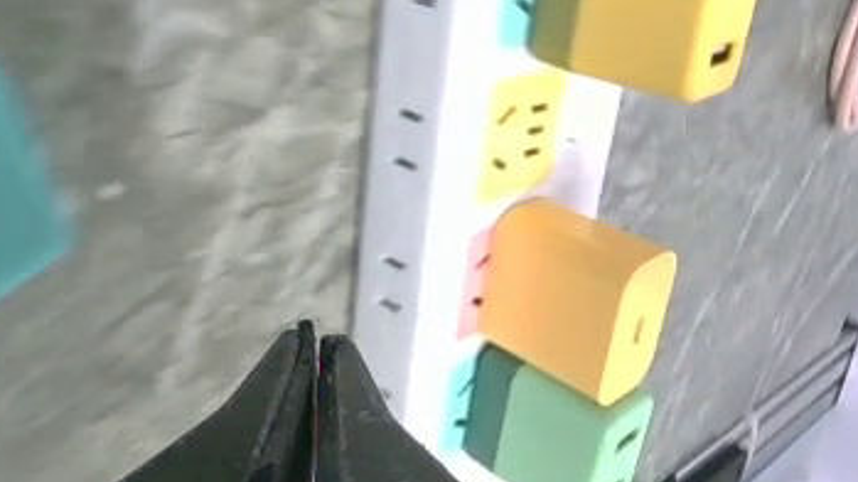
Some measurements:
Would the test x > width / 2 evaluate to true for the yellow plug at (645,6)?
Yes.
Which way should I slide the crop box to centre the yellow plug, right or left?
Right.
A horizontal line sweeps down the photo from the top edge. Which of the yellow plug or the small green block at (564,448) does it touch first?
The yellow plug.
